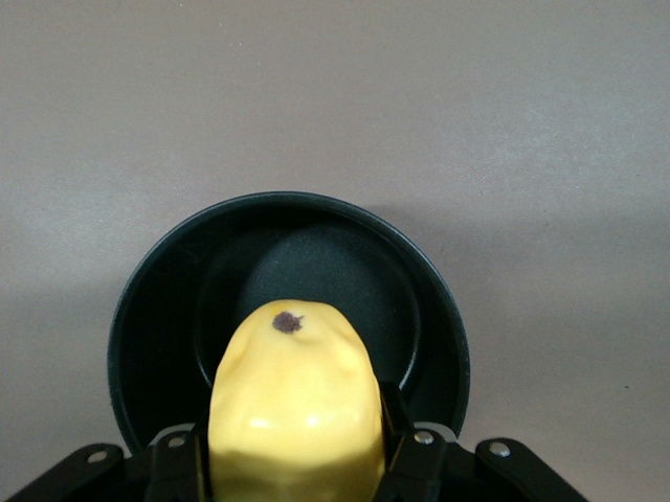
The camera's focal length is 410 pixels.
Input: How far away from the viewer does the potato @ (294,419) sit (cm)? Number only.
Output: 11.5
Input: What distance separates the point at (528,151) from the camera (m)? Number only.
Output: 0.257
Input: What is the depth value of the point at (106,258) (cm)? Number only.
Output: 27.5
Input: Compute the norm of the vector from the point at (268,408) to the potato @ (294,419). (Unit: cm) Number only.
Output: 0.8
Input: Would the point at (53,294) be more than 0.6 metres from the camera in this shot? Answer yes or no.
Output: No.
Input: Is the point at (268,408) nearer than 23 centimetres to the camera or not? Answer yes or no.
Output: Yes.
